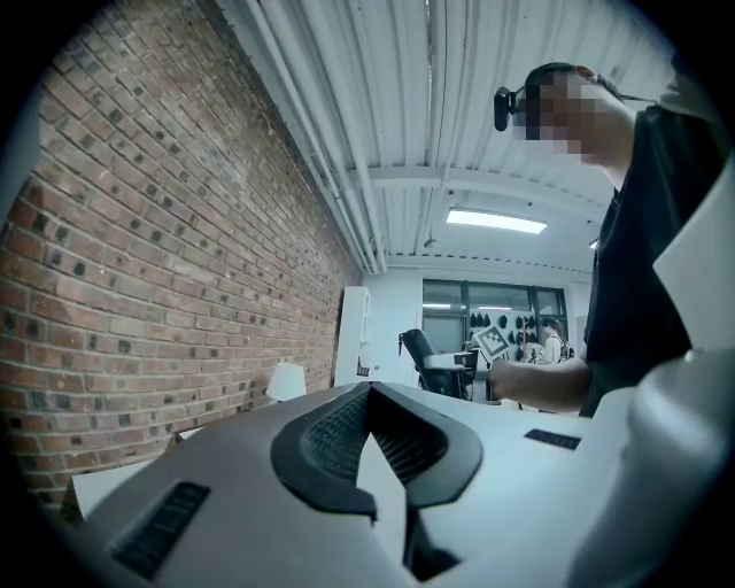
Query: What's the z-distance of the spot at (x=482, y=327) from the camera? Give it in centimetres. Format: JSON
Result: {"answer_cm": 310.4}
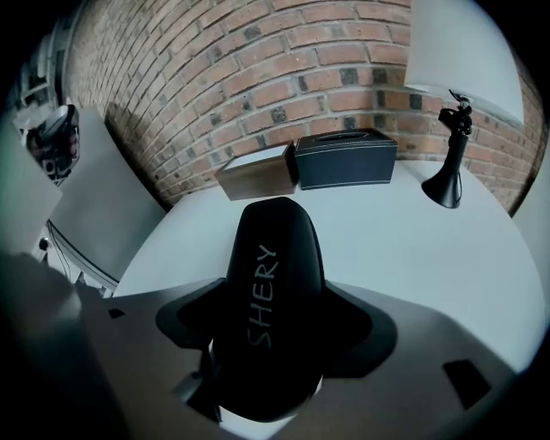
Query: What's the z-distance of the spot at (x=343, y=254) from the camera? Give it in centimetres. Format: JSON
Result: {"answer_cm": 17.6}
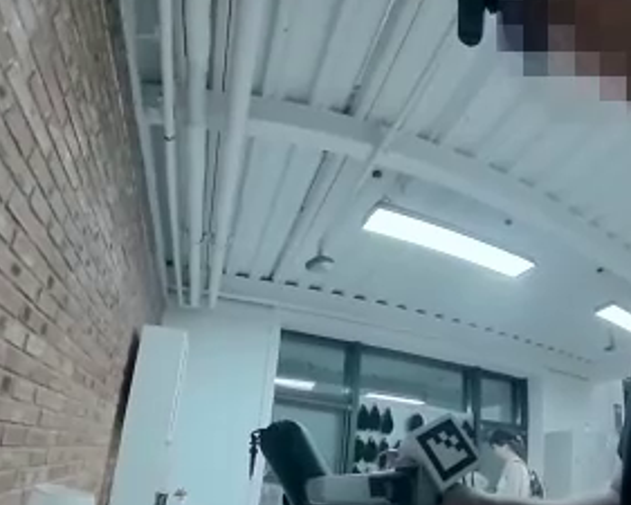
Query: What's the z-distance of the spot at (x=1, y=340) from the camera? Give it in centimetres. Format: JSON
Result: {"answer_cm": 48.2}
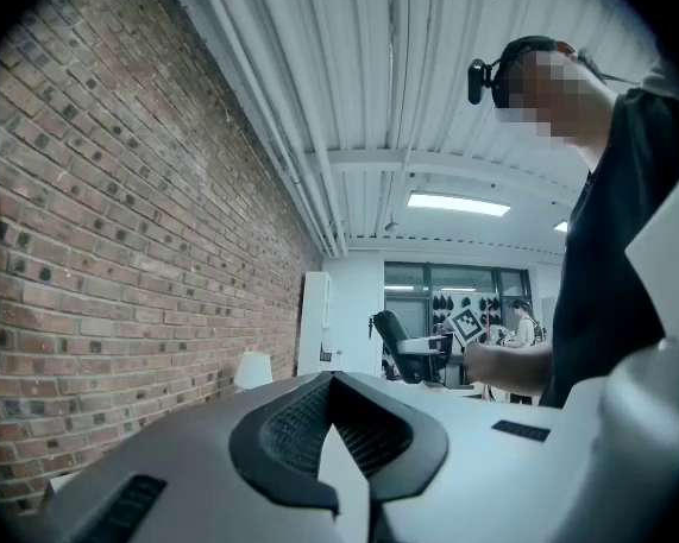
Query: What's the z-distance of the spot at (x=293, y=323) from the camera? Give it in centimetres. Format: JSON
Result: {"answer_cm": 191.3}
